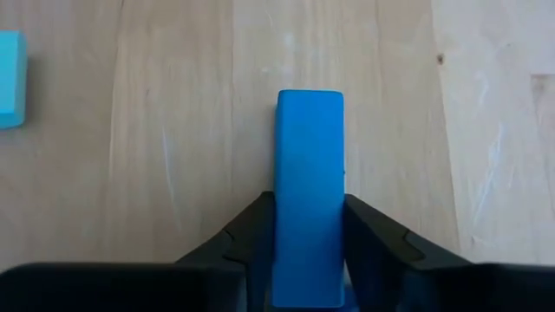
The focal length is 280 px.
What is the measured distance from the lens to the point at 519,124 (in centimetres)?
11.3

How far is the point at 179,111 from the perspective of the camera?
97 mm

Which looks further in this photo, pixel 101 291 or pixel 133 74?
pixel 133 74

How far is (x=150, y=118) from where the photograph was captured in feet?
0.312

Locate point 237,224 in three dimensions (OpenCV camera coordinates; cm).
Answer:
(-1.2, 1.8, 7.7)

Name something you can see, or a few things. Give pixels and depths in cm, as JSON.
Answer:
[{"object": "blue bar", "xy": [310, 191], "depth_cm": 8.8}]

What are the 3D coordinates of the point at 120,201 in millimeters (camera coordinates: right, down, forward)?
(-52, 14, 92)

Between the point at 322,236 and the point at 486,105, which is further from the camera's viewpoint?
the point at 486,105

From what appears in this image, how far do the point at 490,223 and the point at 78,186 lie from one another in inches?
5.86

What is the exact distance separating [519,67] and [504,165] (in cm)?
4.3

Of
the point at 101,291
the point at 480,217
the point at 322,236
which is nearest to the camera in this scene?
the point at 101,291

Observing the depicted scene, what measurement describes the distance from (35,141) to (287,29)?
0.094 m

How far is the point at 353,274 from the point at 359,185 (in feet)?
0.101

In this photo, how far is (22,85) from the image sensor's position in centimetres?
9.1

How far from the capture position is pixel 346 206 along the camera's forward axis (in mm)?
93

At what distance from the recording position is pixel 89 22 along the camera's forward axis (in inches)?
3.76

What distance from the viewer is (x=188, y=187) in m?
0.095

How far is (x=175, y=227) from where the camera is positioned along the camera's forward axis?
93mm
